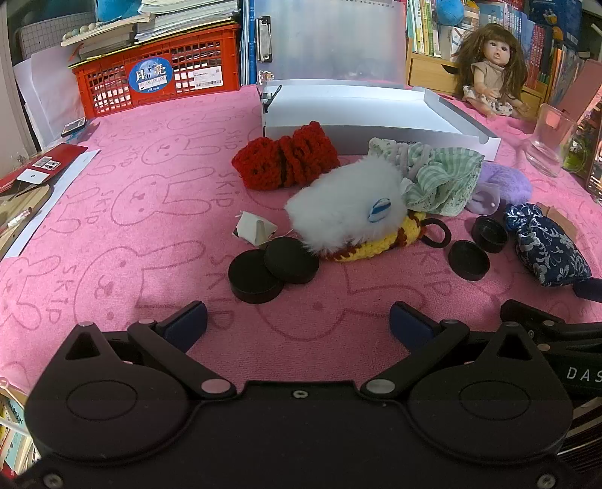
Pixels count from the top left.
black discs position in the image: (273, 273)
